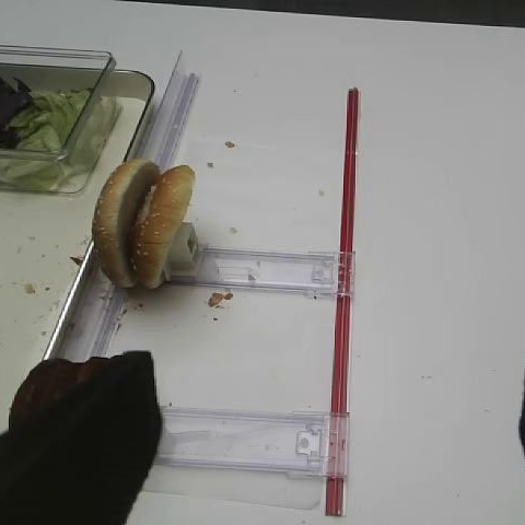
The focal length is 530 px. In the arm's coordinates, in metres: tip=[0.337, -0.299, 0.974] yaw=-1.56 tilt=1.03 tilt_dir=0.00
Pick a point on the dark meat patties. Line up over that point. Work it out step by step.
Dark meat patties: at (54, 387)
Going straight down, the gripper lands: below the picture
Offset right in the picture ≈ -0.147 m
Offset up in the picture ≈ 0.069 m
Picture right, in the arm's axes = (cos(yaw), sin(yaw)) = (cos(-1.56), sin(-1.56)) = (0.011, -1.000)
Picture up, in the arm's axes = (-sin(yaw), cos(yaw)) = (1.000, 0.011)
Move = offset right × picture right + offset up × picture up = -0.147 × (0.011, -1.000) + 0.069 × (1.000, 0.011) = (0.067, 0.148) m
Target = tip + move = (0.337, -0.299) + (0.067, 0.148) = (0.404, -0.151) m
Distance to move = √(0.067² + 0.148²) = 0.162 m
Lined up to begin with (within 0.02 m)? 0.162 ≥ 0.02, so no
